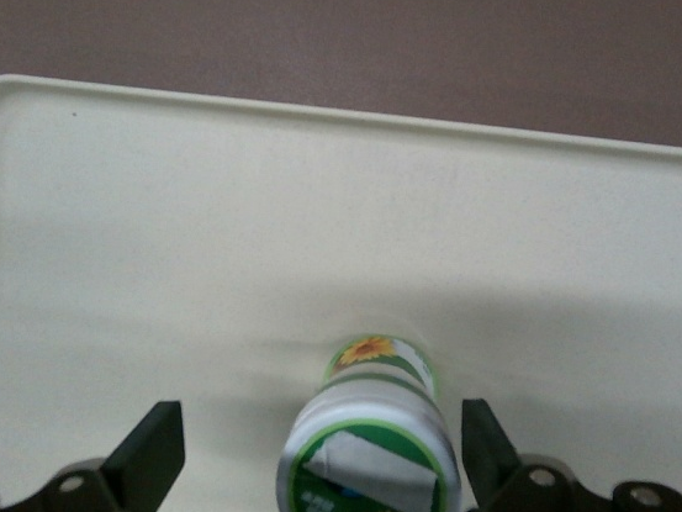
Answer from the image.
- pixel (53, 30) depth (from camera): 232 mm
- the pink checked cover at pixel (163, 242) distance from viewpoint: not in frame
- green gum position in the image: (368, 469)
- pixel (165, 98) depth value: 223 mm
- pixel of the cream tray: (139, 191)
